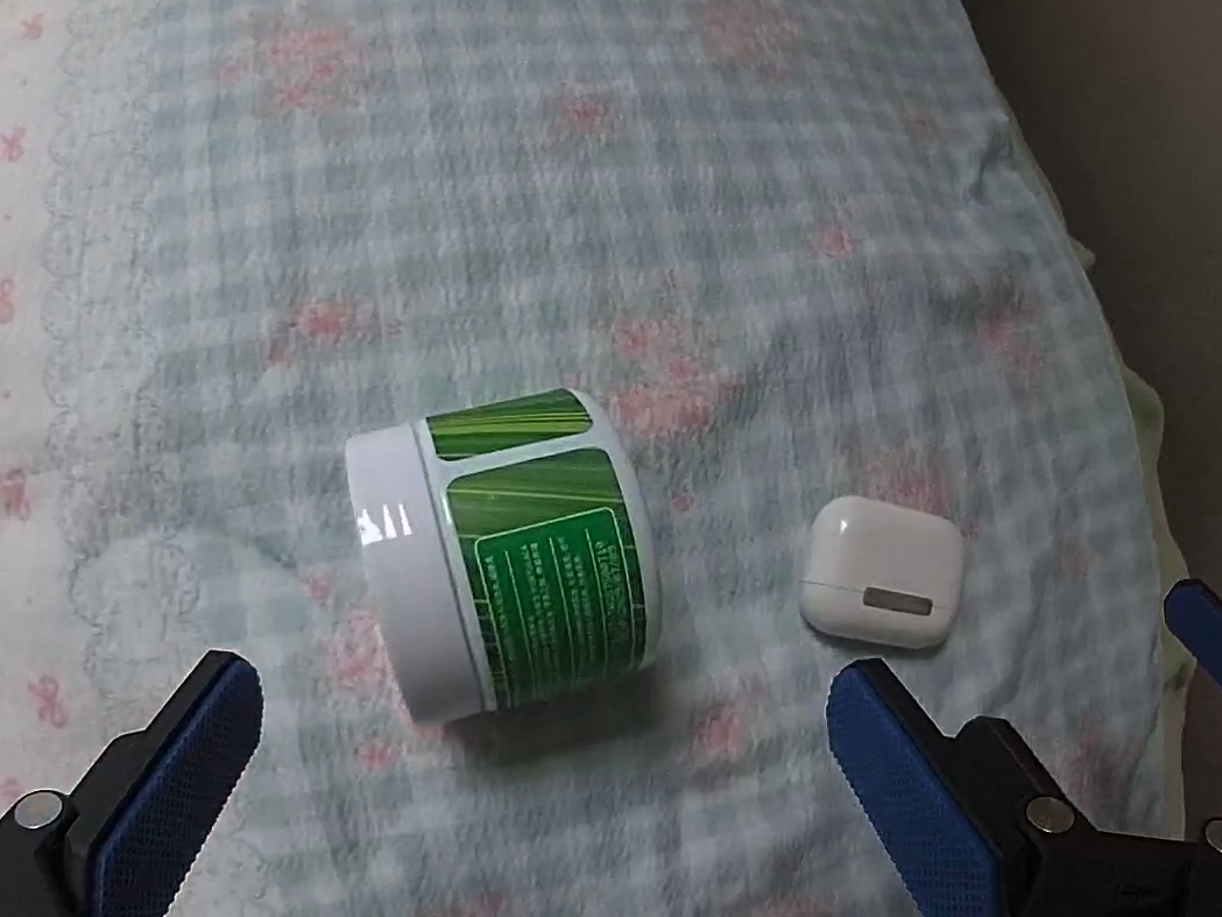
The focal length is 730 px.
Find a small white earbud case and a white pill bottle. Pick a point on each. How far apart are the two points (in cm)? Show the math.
Small white earbud case: at (881, 577), depth ≈ 19.4 cm
White pill bottle: at (504, 530), depth ≈ 13.1 cm
Gap across the image ≈ 10.7 cm
Depth gap = 19.4 − 13.1 = 6.3 cm
Distance = √(gap across the image² + depth gap²) = √(10.7² + 6.3²) = 12.4 cm
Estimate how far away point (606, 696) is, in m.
0.185
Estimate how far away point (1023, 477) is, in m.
0.221
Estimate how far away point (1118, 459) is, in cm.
23.2
